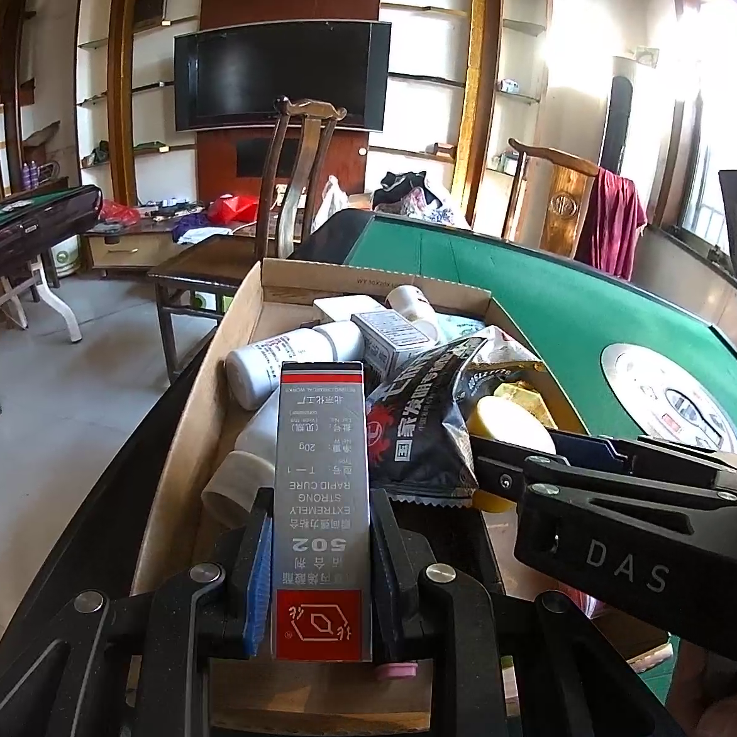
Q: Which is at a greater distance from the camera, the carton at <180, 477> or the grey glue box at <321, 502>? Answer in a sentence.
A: I'd go with the carton.
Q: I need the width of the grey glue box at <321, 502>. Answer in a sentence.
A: It's about 2.6 cm across.
